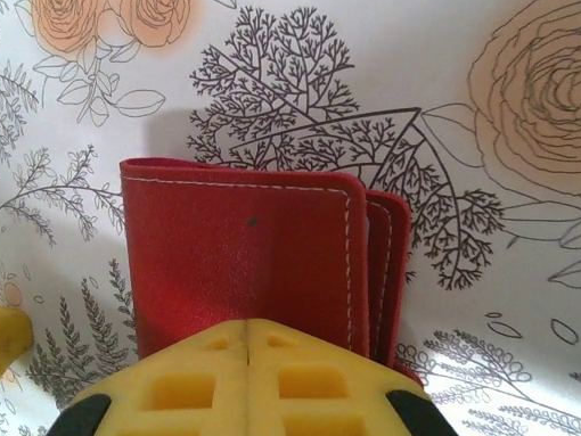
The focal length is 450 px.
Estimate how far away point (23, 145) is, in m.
0.174
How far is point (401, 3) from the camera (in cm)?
9.4
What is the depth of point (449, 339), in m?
0.099
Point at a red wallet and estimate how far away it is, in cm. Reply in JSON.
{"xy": [302, 251], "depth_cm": 9.1}
